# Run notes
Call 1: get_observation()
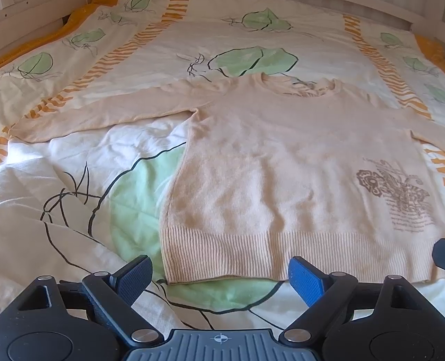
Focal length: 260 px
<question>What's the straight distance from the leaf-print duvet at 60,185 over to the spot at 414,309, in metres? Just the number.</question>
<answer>0.301</answer>
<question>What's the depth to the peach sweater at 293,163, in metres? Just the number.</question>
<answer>0.310</answer>
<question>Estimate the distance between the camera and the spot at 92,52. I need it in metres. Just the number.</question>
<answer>0.679</answer>
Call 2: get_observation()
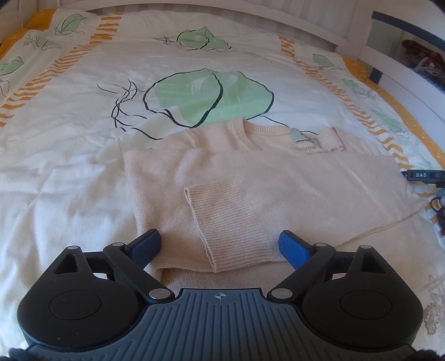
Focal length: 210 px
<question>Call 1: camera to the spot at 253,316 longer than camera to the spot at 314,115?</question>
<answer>no</answer>
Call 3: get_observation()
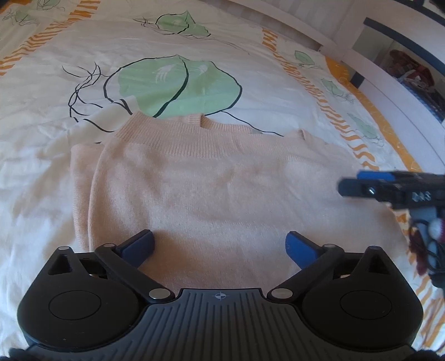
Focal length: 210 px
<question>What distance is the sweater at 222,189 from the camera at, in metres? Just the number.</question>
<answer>0.180</answer>
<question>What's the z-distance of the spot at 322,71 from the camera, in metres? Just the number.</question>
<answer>0.814</answer>
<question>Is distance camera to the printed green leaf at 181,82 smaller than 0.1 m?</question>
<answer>no</answer>
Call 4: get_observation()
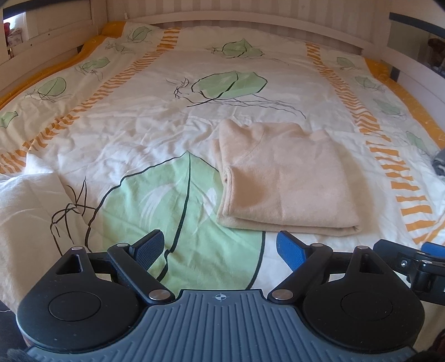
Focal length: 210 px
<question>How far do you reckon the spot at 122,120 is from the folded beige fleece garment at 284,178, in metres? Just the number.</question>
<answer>0.378</answer>
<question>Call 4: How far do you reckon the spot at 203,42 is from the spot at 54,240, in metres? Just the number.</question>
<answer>1.136</answer>
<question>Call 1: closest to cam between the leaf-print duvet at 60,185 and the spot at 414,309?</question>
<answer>spot at 414,309</answer>
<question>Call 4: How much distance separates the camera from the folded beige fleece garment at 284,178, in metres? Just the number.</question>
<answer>0.249</answer>
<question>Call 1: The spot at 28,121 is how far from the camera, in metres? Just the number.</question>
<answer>0.408</answer>
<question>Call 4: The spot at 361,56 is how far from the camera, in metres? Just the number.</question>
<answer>0.911</answer>
